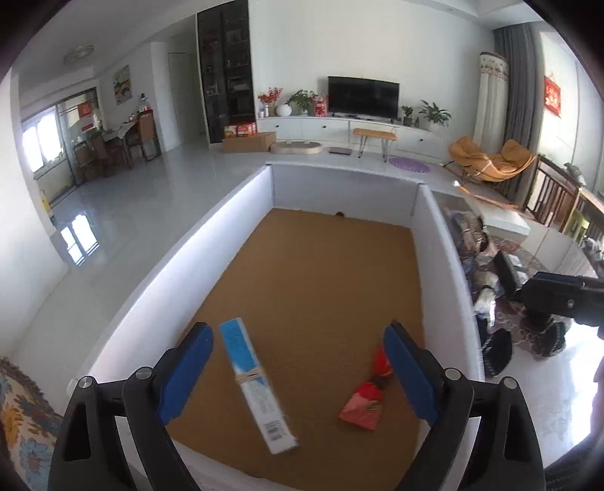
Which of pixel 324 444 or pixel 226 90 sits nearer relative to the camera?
pixel 324 444

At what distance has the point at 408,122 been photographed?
228.1 cm

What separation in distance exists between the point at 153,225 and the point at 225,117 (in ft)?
6.661

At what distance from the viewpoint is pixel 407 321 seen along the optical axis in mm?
265

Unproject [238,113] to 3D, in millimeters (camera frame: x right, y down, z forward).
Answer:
(-780, -2044, 2648)

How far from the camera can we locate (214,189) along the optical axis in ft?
6.523

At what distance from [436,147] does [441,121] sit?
1.221 feet

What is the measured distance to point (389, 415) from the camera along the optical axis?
7.20 inches

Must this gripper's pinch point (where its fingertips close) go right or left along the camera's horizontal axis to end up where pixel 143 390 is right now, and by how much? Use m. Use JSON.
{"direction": "left", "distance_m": 0.050}

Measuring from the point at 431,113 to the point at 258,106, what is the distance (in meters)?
2.224

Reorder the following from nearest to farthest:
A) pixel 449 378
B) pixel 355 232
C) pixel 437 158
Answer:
pixel 449 378 → pixel 355 232 → pixel 437 158

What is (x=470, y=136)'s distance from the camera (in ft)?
6.651

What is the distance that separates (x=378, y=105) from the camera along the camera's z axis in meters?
2.257

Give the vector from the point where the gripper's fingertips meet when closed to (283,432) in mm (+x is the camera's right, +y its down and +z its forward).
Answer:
(-11, 117, 38)

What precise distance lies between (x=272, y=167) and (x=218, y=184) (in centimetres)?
186.7

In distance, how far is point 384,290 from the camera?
1.011 ft

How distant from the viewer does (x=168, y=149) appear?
3.383 meters

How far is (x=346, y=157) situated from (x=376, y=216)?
227.1 centimetres

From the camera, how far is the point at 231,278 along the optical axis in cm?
33.4

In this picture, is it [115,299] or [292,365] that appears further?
[115,299]

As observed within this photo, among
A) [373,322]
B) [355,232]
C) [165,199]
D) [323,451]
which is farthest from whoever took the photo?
[165,199]

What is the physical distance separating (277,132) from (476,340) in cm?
312.7

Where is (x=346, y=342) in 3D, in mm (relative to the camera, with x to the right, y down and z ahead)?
(59, 92, 256)

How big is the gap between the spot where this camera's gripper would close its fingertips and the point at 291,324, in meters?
0.153

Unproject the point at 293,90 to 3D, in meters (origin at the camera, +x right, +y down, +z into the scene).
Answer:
(-0.024, -2.207, 2.395)

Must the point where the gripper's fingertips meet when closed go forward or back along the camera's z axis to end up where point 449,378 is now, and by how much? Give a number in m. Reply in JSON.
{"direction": "back", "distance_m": 0.068}

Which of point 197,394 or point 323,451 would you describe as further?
point 197,394
